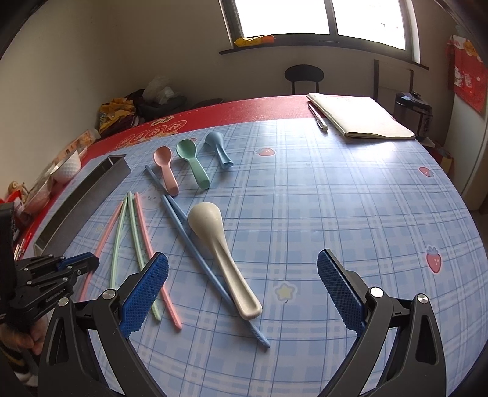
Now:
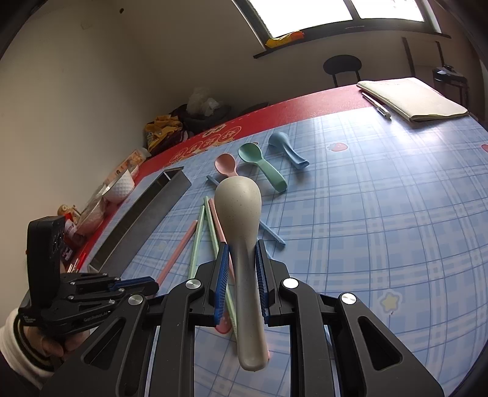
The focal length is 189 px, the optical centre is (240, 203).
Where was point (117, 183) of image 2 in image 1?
[65, 163]
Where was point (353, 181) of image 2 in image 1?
[269, 184]
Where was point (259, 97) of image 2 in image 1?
[215, 93]
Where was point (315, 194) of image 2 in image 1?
[232, 193]
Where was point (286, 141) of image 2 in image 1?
[220, 141]
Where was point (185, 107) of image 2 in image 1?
[142, 92]
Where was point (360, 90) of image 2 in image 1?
[308, 101]
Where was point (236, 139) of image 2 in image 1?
[179, 132]
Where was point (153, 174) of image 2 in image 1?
[99, 158]
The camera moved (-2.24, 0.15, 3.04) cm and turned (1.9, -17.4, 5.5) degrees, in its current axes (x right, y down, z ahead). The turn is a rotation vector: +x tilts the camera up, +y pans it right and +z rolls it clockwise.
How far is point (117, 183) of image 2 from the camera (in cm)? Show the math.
In image 1: (65, 163)
Lens distortion: too large to triangulate
Depth by eye ≈ 55.7 cm
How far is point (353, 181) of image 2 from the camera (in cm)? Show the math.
In image 1: (269, 184)
Lens distortion: too large to triangulate
Depth by eye ≈ 17.8 cm
